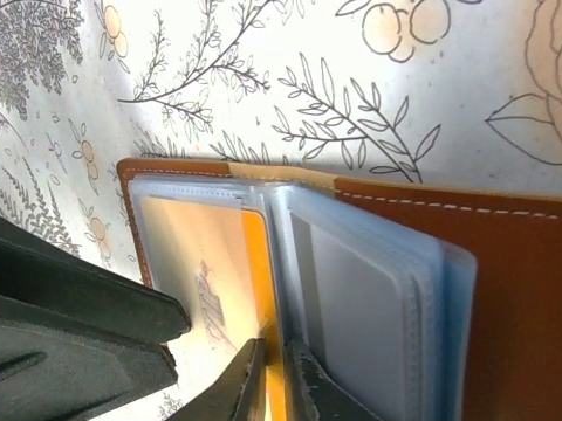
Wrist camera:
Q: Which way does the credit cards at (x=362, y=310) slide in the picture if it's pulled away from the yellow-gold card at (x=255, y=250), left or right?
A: Right
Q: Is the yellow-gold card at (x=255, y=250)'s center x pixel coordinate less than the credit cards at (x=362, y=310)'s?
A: Yes
